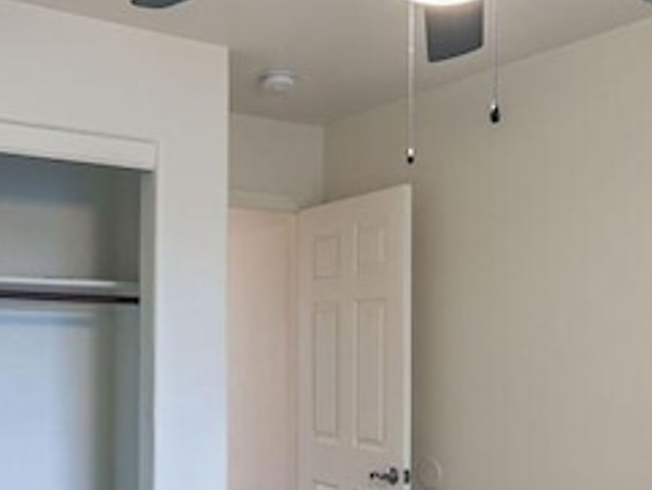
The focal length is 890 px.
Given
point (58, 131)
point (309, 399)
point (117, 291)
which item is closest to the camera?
point (58, 131)

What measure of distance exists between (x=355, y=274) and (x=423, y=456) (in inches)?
32.1

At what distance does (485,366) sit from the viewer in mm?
3562

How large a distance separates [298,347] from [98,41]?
1776 mm

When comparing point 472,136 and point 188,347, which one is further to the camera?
point 472,136

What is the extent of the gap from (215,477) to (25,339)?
0.99 meters

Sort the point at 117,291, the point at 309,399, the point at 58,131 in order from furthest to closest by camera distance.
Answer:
the point at 309,399 > the point at 117,291 > the point at 58,131

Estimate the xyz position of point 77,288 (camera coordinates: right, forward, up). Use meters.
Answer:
(-0.93, 3.23, -0.16)

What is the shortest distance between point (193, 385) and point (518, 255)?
133cm

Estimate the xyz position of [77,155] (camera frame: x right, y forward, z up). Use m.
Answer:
(-0.82, 2.88, 0.29)

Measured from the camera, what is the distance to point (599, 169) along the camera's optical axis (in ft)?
10.7

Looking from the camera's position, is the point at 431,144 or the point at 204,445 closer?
the point at 204,445

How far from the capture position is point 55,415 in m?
3.44

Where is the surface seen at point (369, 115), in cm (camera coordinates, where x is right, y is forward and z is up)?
(17, 417, 57)

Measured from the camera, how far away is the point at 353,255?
3.89m

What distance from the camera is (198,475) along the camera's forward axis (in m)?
3.01

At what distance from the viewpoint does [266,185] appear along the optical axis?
418 centimetres

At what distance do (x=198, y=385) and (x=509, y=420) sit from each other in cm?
121

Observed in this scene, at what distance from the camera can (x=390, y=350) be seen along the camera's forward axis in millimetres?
3659

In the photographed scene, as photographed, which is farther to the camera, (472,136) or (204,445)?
(472,136)

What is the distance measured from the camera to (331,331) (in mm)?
3985

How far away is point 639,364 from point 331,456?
4.66 feet

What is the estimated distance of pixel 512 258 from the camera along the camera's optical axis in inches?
138
